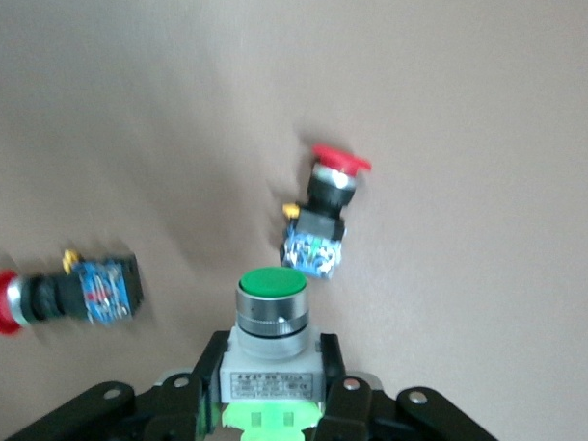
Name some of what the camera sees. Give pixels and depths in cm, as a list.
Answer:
- green-capped button [271,325]: 12.6 cm

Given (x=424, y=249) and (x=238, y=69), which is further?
(x=424, y=249)

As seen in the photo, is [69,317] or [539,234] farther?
[539,234]

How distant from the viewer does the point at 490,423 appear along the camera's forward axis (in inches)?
11.73

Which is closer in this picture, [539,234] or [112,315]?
[112,315]

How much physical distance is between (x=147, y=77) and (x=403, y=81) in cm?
15.7

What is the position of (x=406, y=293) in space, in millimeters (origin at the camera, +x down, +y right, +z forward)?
(53, 81, 267)

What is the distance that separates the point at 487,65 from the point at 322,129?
11.6 cm

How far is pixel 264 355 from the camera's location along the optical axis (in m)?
0.129

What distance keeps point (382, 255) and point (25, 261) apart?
232 millimetres

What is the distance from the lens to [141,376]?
0.848ft

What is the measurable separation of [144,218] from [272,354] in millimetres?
148

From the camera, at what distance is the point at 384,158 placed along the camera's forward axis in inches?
9.72

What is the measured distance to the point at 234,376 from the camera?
127mm

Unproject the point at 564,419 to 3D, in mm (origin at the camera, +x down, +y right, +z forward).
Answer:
(167, 227, 304)

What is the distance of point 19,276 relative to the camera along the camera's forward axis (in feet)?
0.718

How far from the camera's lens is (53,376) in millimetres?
251

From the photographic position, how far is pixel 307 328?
13.8cm
